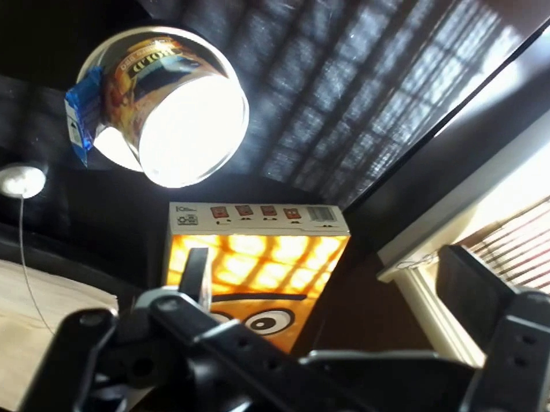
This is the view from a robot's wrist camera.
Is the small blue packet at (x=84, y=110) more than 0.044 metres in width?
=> Nope.
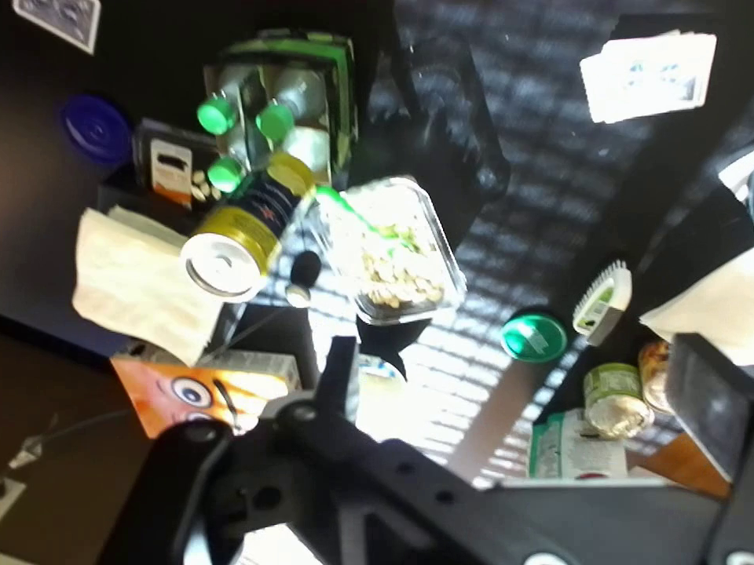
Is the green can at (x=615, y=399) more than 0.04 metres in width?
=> Yep.
